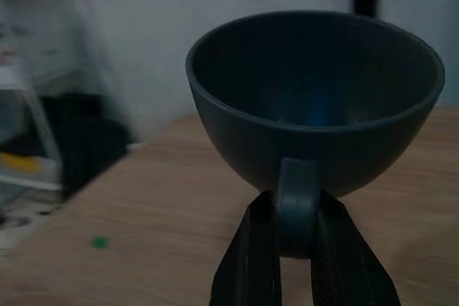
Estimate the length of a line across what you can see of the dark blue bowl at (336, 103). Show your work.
Physical size ≈ 7.2 cm
Endpoints: (192, 93), (429, 110)
Size in pixels = sqrt((429 - 192)^2 + (110 - 93)^2) = 238 px
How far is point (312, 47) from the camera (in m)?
0.167
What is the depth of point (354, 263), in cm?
7.3
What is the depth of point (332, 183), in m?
0.109
